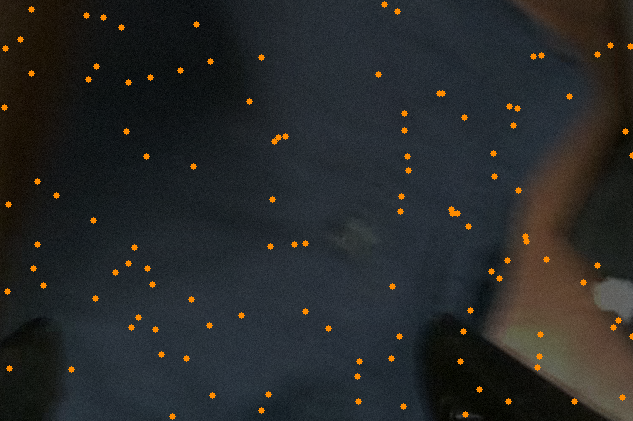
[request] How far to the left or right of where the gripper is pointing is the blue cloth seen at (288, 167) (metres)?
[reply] Roughly 0.020m to the right for the blue cloth seen at (288, 167).
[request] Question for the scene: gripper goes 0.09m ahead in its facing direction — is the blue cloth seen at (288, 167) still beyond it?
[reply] yes
